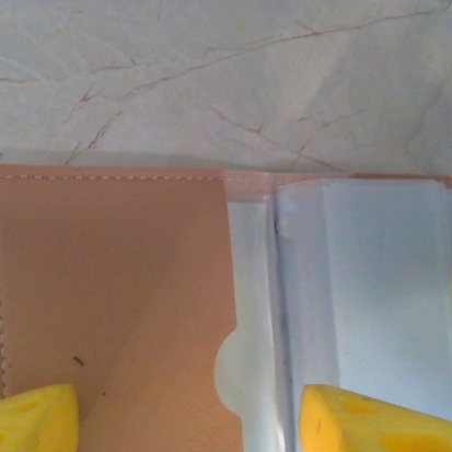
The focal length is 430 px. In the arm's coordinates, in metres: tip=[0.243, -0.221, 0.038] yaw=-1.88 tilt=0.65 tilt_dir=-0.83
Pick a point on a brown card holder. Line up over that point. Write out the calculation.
Brown card holder: at (106, 262)
Spot straight below the gripper: (169, 394)
Gap right in the picture ~ -0.016 m
Gap up in the picture ~ 0.033 m
Picture right, in the arm's axes = (cos(yaw), sin(yaw)) = (cos(-1.88), sin(-1.88)) = (-0.304, -0.953)
Picture up, in the arm's axes = (-sin(yaw), cos(yaw)) = (0.953, -0.304)
Move = gap right * picture right + gap up * picture up = -0.016 * (-0.304, -0.953) + 0.033 * (0.953, -0.304) = (0.036, 0.005) m
New position = tip + move = (0.243, -0.221) + (0.036, 0.005) = (0.279, -0.216) m
Length of the move = sqrt(0.036**2 + 0.005**2) = 0.036 m
Lined up to begin with (within 0.02 m)? 0.036 >= 0.02, so no
